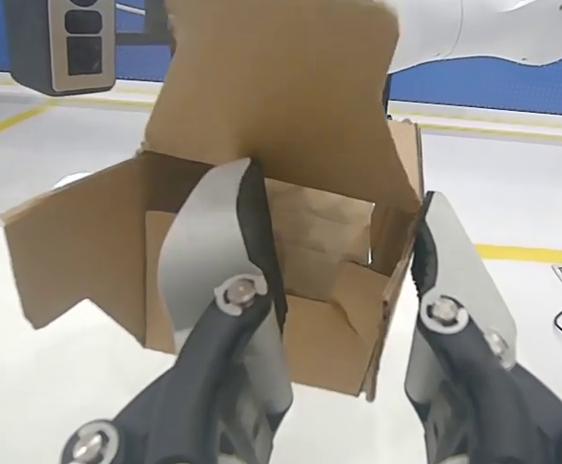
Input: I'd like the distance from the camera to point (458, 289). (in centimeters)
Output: 9.0 centimeters.
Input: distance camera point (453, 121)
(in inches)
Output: 120.4 inches.
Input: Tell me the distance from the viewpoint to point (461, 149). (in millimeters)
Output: 2606 millimeters.
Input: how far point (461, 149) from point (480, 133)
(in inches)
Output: 16.5 inches.
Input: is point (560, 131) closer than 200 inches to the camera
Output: Yes.
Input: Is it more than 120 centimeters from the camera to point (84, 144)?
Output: Yes.
